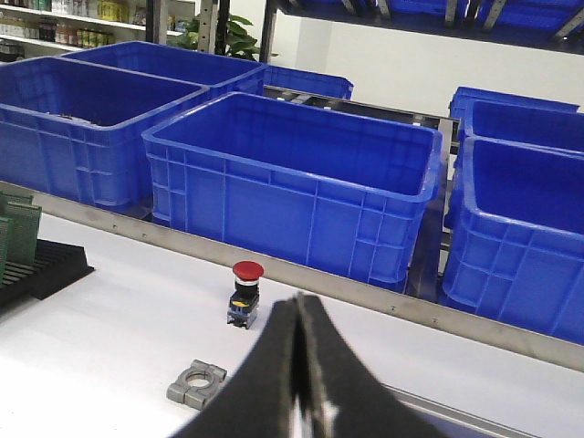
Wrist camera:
Between the spot at (154, 393) and the spot at (380, 330), the one that comes first in depth is the spot at (154, 393).
Between the spot at (262, 292) and the spot at (301, 405), the one that comes first in depth is the spot at (301, 405).
Between the spot at (68, 150) and the spot at (505, 328), the one that comes first in depth is the spot at (505, 328).
The segment joining the spot at (380, 330) and the spot at (64, 227) has a length of 52.6 centimetres.
